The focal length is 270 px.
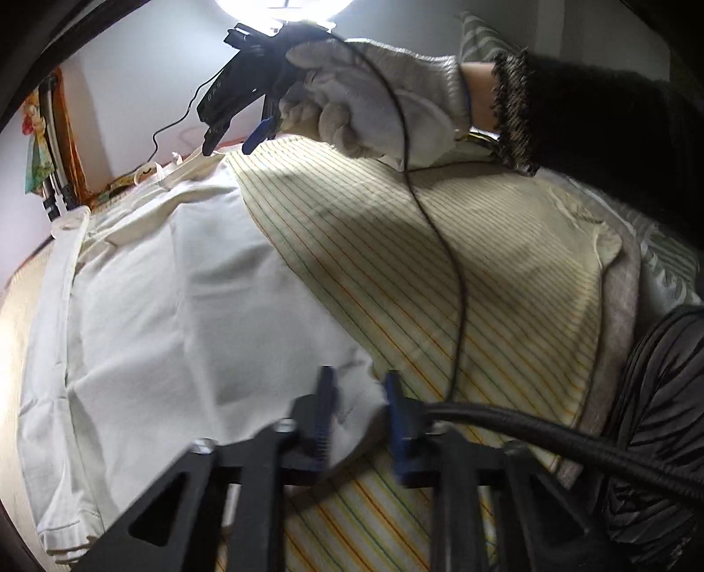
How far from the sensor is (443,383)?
140 millimetres

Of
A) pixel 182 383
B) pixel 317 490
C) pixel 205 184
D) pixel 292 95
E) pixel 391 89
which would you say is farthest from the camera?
pixel 205 184

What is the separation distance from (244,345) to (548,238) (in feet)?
1.070

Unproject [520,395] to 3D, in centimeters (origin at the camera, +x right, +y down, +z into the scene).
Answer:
(10.0, 5.7, 13.4)

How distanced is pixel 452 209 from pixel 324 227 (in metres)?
0.140

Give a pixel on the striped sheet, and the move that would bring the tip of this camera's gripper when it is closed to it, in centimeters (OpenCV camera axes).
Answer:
(440, 273), offset (6.4, -5.6, 6.7)

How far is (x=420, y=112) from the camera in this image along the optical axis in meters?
0.156

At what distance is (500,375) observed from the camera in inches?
5.63

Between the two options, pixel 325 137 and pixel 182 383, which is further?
pixel 325 137

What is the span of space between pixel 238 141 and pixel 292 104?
35.7 cm

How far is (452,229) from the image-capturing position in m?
0.240

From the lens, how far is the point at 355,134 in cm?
17.8

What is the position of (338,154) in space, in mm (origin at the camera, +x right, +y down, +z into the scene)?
(-26, -222, 363)

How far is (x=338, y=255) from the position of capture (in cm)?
20.3

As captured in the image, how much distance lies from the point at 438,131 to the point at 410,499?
0.229 meters

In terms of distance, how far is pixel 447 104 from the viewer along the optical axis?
15.1cm

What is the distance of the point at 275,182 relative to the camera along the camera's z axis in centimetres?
28.8

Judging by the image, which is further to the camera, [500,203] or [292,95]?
[500,203]
